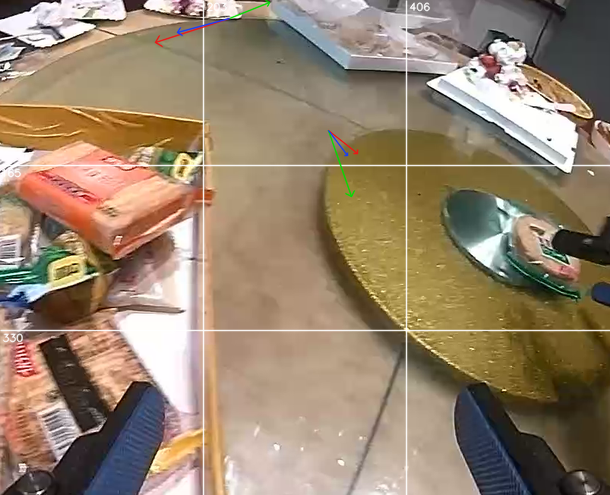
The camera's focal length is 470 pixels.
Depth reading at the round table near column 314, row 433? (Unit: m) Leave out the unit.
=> 0.253
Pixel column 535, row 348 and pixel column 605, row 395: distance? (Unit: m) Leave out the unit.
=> 0.096
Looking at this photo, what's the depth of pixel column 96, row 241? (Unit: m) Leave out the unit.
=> 0.207
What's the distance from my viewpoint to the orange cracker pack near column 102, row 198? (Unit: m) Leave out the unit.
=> 0.220
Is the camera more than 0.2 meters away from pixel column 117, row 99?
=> Yes.
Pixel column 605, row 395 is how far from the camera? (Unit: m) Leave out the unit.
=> 0.326
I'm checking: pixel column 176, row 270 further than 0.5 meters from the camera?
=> No.
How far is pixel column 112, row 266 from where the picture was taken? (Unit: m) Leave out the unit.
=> 0.213
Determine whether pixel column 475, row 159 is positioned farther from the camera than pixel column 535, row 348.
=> Yes.
